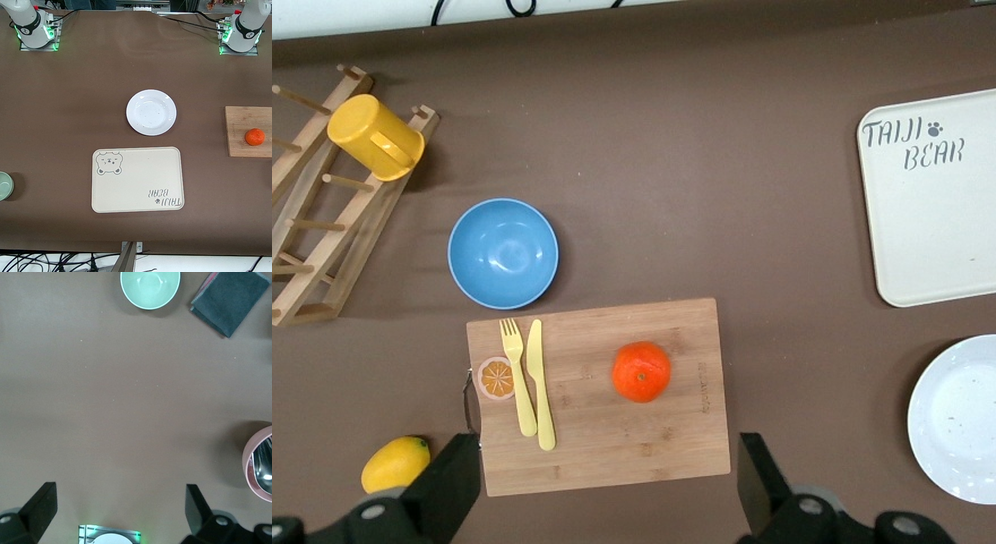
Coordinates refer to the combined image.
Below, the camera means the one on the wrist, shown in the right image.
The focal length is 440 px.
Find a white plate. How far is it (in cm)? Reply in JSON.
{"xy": [961, 418], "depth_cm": 59.2}
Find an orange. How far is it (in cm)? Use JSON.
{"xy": [642, 372], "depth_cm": 52.0}
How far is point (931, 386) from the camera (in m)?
0.586
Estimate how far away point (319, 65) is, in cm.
57.8
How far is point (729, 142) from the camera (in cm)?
58.3
